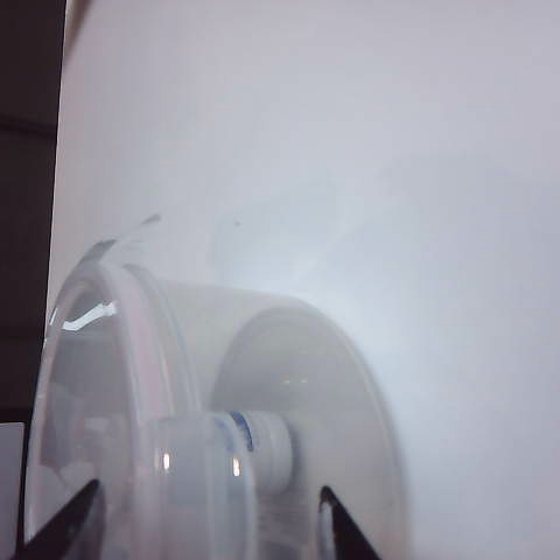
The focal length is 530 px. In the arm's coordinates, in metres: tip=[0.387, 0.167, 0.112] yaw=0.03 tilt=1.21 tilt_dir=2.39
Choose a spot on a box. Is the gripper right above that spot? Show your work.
Box: pixel (230, 398)
Where the gripper would land: (507, 459)
Offset right in the picture ≈ -0.149 m
Offset up in the picture ≈ 0.005 m
Picture right, in the arm's axes = (cos(yaw), sin(yaw)) = (cos(0.03), sin(0.03)) = (1.000, 0.030)
Picture up, in the arm's axes = (-sin(yaw), cos(yaw)) = (-0.030, 1.000)
Move = offset right × picture right + offset up × picture up = -0.149 × (1.000, 0.030) + 0.005 × (-0.030, 1.000) = (-0.149, 0.001) m
Target = tip + move = (0.387, 0.167) + (-0.149, 0.001) = (0.238, 0.168) m
Distance to move = √((-0.149)² + 0.001²) = 0.149 m
Lined up (within 0.02 m)? 0.149 ≥ 0.02, so no
